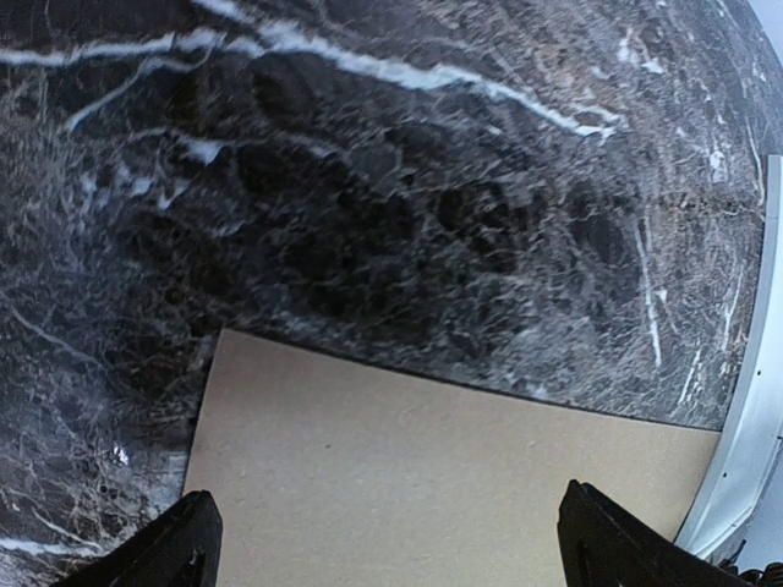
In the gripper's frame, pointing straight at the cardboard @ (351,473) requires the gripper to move down.
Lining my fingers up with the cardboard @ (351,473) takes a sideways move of 1.2 cm left.
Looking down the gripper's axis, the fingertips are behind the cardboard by 3.4 cm.
